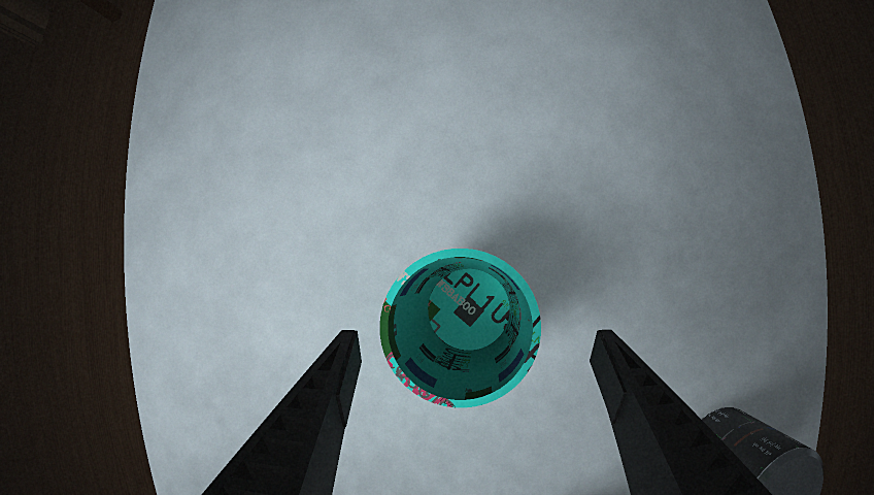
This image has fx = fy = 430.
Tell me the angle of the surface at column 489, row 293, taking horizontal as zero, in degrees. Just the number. 0
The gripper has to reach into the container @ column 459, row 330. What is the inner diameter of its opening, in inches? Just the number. 2.7
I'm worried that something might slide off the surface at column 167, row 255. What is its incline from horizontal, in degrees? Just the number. 0
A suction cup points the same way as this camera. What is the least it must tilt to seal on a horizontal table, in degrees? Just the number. 7
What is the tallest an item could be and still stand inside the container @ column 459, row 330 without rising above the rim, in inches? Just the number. 4.3
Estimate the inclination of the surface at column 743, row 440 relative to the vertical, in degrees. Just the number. 0
